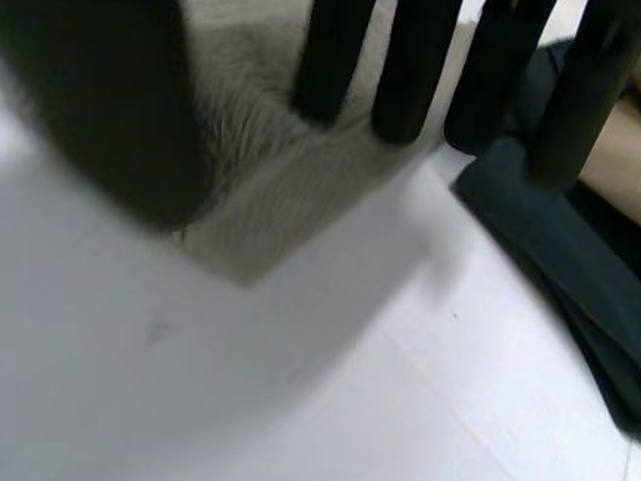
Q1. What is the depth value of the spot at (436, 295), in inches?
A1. 7.2 inches

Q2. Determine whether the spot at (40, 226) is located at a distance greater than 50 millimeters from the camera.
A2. Yes

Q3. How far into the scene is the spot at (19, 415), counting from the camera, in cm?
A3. 10.6 centimeters

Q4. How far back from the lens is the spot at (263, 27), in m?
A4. 0.197 meters

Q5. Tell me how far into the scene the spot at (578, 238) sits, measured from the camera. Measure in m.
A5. 0.203 meters

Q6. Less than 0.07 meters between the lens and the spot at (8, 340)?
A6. No

